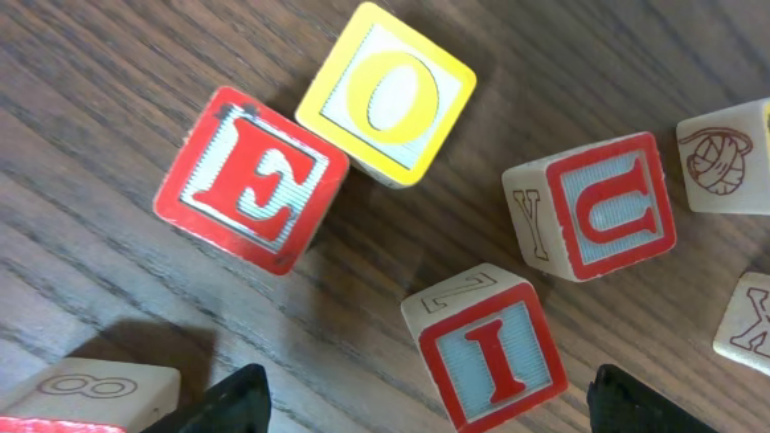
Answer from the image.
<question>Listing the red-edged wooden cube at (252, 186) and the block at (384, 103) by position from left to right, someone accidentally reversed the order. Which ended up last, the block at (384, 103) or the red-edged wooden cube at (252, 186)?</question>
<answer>the red-edged wooden cube</answer>
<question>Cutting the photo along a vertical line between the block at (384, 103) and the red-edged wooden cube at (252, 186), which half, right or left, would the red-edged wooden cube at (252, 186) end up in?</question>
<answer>left</answer>
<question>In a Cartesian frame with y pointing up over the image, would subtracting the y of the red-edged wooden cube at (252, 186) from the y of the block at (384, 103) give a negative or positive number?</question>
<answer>positive</answer>
